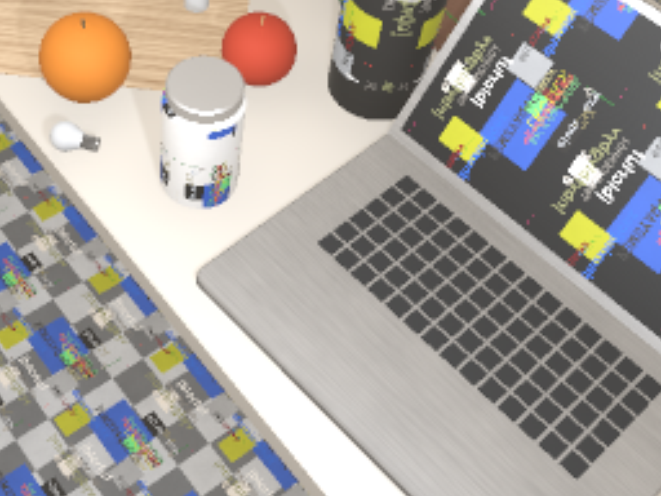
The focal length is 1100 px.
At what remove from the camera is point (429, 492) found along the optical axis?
0.816 m

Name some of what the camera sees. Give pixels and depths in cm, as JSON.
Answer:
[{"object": "jar", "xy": [202, 133], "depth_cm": 84.7}]

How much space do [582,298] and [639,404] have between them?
0.309 ft

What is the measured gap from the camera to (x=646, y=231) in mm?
897

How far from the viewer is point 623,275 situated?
0.911m

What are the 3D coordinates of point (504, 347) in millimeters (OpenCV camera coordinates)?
(133, 75, 889)

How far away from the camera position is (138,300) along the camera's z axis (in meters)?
1.855

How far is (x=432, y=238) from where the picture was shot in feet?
3.076

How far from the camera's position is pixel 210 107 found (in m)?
0.836

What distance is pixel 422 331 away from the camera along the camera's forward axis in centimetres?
88.7

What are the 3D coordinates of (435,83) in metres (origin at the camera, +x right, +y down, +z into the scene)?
(0.091, -0.144, 0.967)

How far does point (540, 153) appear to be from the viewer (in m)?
0.929
